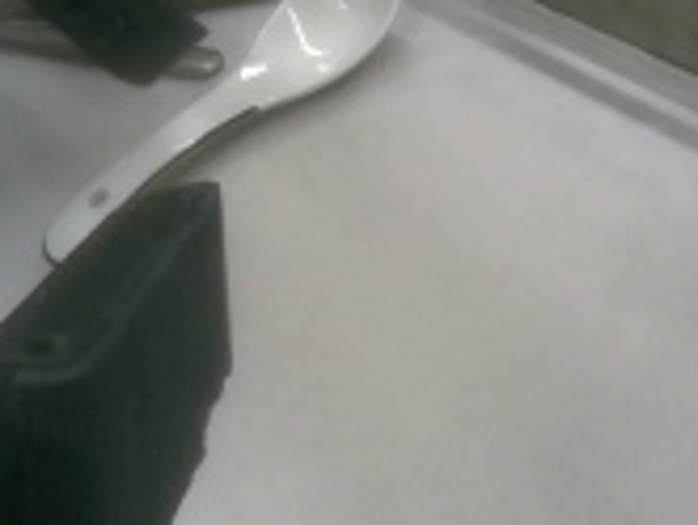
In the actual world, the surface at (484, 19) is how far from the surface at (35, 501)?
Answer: Close to 25.4 centimetres.
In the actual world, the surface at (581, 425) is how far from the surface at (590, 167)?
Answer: Close to 7.9 centimetres.
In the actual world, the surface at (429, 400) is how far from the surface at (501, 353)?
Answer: Close to 2.0 centimetres.
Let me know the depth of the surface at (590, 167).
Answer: It's about 24.7 centimetres away.
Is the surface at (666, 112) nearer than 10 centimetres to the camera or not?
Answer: No.
